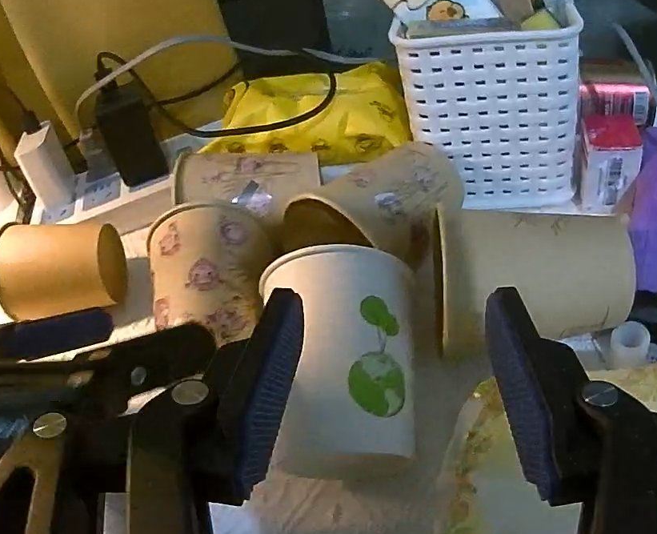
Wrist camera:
**Question:** Range to pixel column 608, row 134, in m?
**Answer:** 0.237

**Question:** How far does the camera sit from pixel column 75, row 116, in m?
**Answer:** 0.354

**Question:** Need to know if pixel column 5, row 133 is further from the camera than pixel column 18, row 271. True or false?
**Answer:** true

**Question:** Find the depth of pixel column 141, row 435. Use m.
**Answer:** 0.074

**Question:** distance from camera to pixel column 72, row 102, in m?
**Answer:** 0.348

**Question:** the camera and pixel column 379, row 71 less than 0.7 m apart? True or false?
**Answer:** true

**Question:** From pixel column 5, row 133, how far is pixel column 72, row 102, in m?
**Answer:** 0.087

